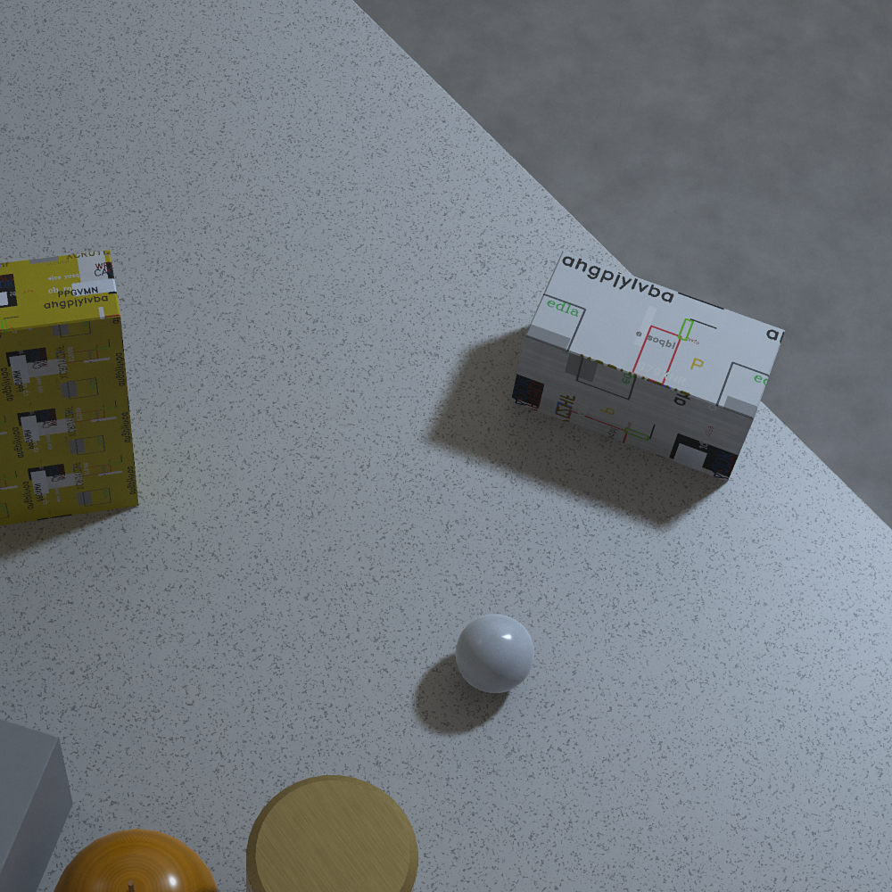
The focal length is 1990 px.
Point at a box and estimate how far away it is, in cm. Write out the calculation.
Position in the image: (645, 365)
Edge pixels: (531, 324), (757, 406)
Size in the image = sqrt((757 - 531)^2 + (406 - 324)^2) = 240 px
Actual size ≈ 12.6 cm
Distance = focal length * actual size / size in the image = 1990 * 12.6 / 240 = 104.5 cm
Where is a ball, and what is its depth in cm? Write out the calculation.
Position in the image: (494, 653)
Edge pixels: (494, 614), (494, 692)
Size in the image = 692 - 614 = 78 px
Actual size ≈ 3.9 cm
Distance = focal length * actual size / size in the image = 1990 * 3.9 / 78 = 99.5 cm
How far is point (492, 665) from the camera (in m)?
0.98
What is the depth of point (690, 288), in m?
2.30
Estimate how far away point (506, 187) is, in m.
1.18
